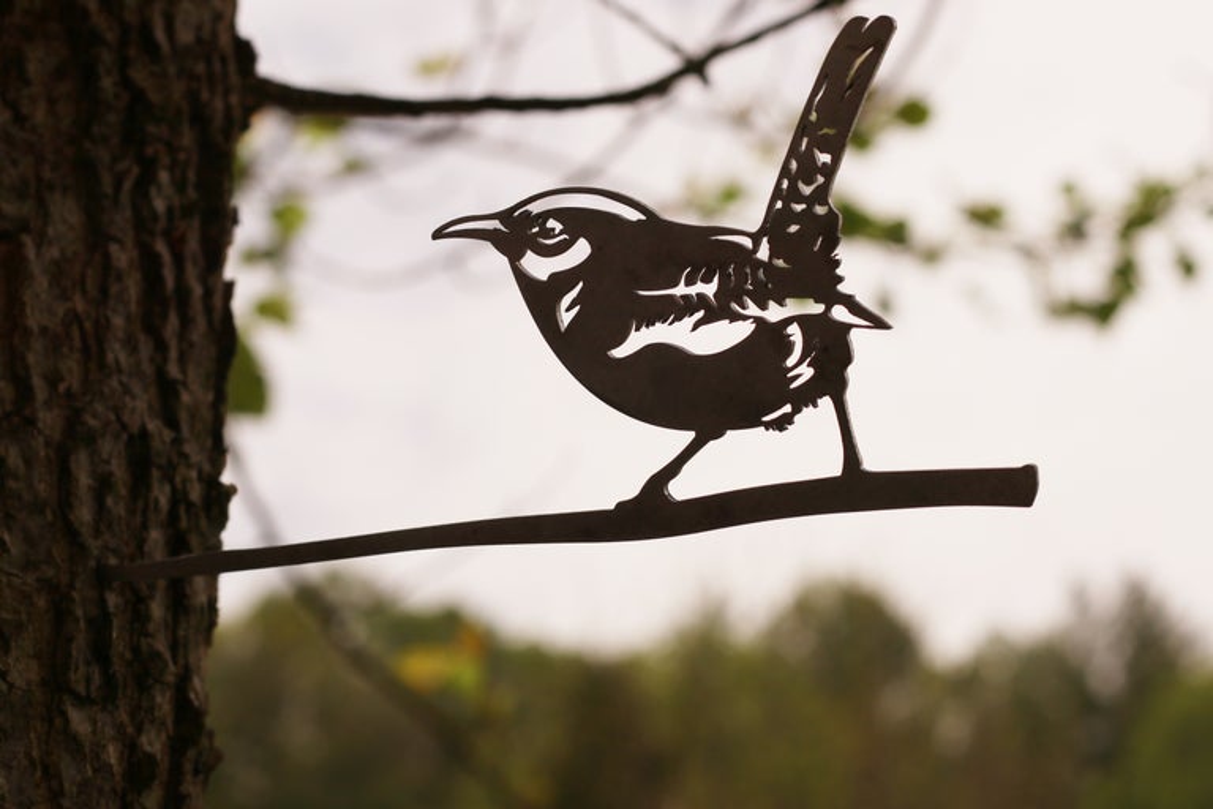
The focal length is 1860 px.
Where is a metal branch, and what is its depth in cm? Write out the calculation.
Position in the image: (634, 522)
Edges: (103, 572), (1032, 477)
Apparent span = √((1032 - 103)² + (572 - 477)²) = 934 px
Physical span ≈ 22.0 cm
Depth = focal length · physical span / apparent span = 1860 · 22.0 / 934 = 43.8 cm
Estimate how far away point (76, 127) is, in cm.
47.9
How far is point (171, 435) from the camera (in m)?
0.48
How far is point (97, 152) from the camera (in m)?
0.48
